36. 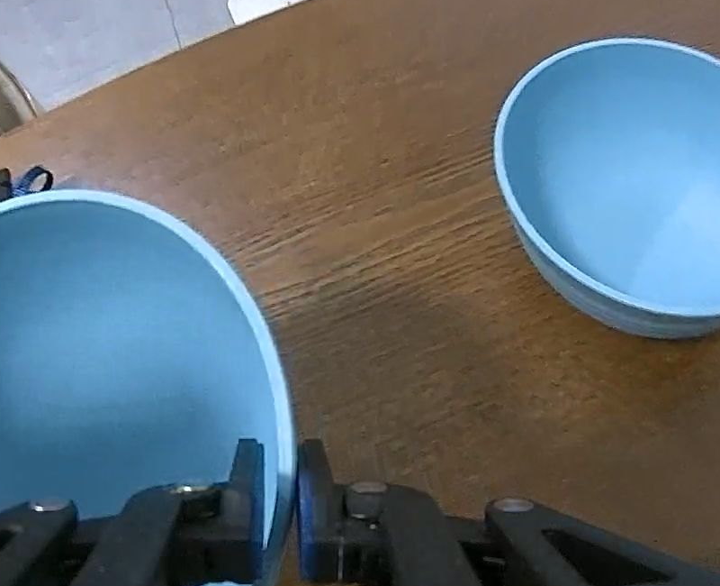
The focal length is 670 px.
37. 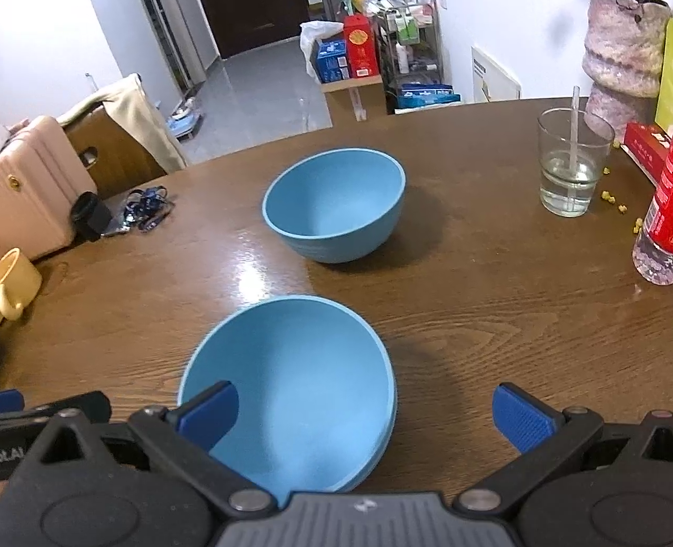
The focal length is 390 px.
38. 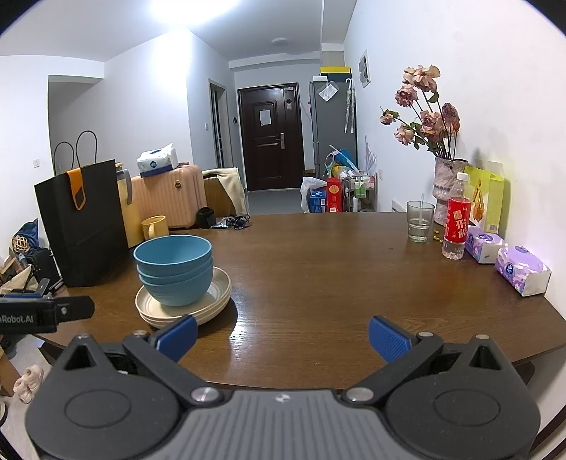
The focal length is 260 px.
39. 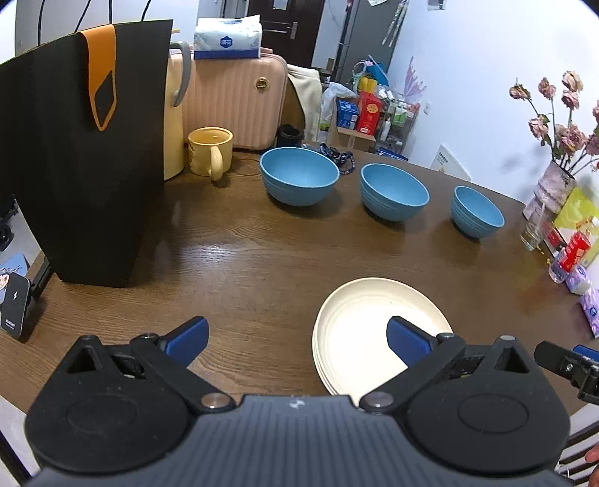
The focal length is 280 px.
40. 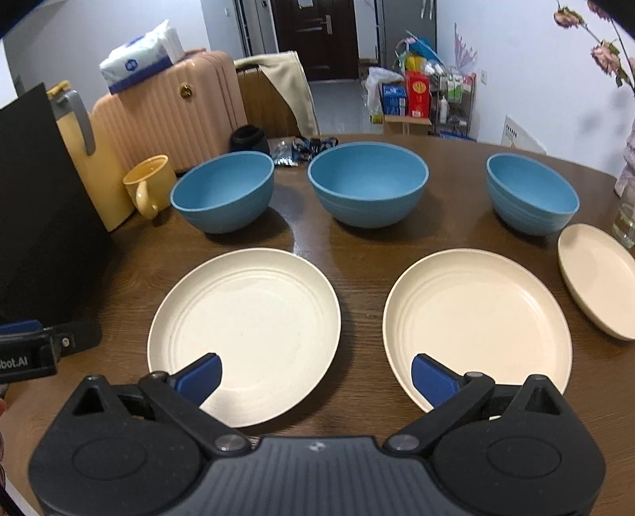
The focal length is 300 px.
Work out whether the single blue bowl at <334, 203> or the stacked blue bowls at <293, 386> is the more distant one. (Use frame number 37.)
single blue bowl

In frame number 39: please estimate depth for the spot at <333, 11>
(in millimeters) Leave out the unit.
3398

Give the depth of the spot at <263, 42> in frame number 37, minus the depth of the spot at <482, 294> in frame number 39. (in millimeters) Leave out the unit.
3721

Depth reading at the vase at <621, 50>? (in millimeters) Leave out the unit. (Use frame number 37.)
355

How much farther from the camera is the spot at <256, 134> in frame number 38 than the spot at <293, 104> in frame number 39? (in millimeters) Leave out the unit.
4096

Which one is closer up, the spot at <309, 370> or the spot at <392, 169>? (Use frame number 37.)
spot at <309, 370>

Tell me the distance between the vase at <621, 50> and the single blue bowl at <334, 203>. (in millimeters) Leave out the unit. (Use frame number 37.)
450

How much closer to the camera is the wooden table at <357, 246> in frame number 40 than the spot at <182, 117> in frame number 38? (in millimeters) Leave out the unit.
2359

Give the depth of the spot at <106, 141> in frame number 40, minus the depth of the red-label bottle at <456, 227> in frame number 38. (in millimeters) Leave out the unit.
-177

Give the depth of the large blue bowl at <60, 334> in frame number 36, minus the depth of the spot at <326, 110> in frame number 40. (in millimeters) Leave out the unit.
-2681

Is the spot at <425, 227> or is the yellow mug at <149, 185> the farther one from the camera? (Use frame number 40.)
yellow mug at <149, 185>

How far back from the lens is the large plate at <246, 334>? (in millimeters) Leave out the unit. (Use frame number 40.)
288

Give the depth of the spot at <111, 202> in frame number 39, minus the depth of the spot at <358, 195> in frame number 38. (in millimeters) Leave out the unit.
-1972

